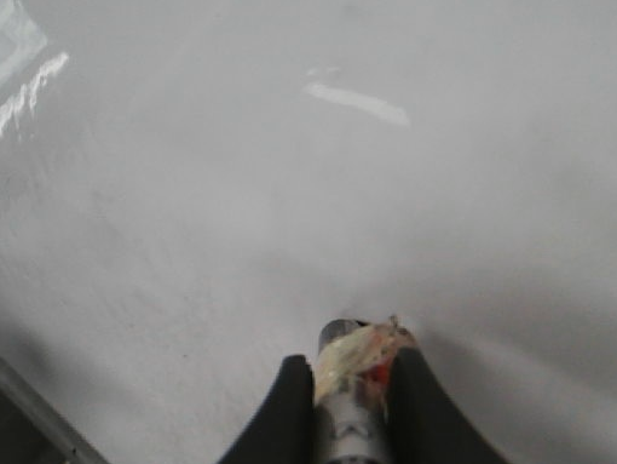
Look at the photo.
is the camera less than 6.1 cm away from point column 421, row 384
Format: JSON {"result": false}
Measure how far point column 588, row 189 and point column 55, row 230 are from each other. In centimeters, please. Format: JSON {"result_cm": 25.9}
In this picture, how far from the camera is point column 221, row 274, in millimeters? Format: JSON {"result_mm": 245}
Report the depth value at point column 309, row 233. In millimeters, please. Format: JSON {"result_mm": 213}
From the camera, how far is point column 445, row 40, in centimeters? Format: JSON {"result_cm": 18.2}
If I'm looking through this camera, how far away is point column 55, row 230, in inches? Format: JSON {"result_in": 12.5}
